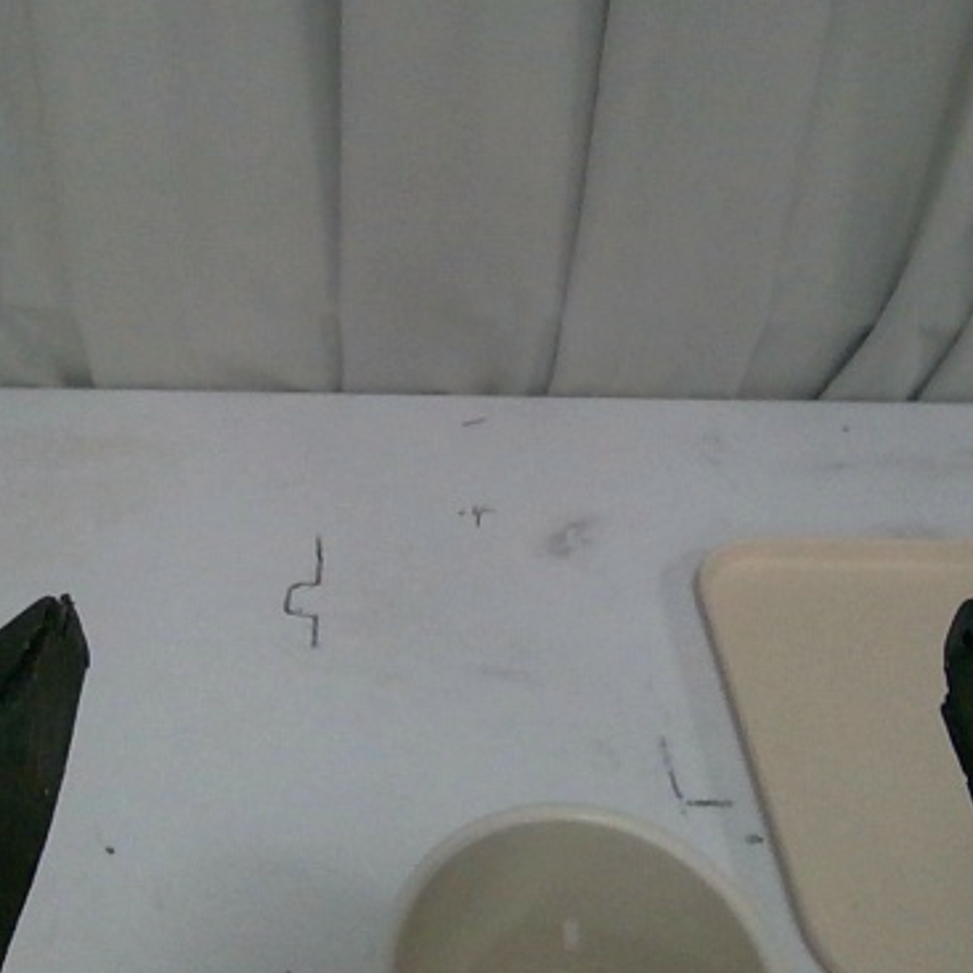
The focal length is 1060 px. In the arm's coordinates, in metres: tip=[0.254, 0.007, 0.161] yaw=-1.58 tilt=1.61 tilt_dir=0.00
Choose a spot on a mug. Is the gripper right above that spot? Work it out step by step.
Mug: pixel (587, 913)
Going straight down, the gripper lands: below the image
Error right in the image ≈ 0.053 m
Error up in the image ≈ 0.116 m
Image right, in the arm's axes = (cos(yaw), sin(yaw)) = (cos(-1.58), sin(-1.58)) = (-0.009, -1.000)
Image up, in the arm's axes = (-sin(yaw), cos(yaw)) = (1.000, -0.009)
Move = error right × image right + error up × image up = 0.053 × (-0.009, -1.000) + 0.116 × (1.000, -0.009) = (0.116, -0.054) m
Target = tip + move = (0.254, 0.007) + (0.116, -0.054) = (0.370, -0.047) m
Length of the move = √(0.116² + (-0.054)²) = 0.128 m
Lined up (within 0.02 m)? 0.128 ≥ 0.02, so no
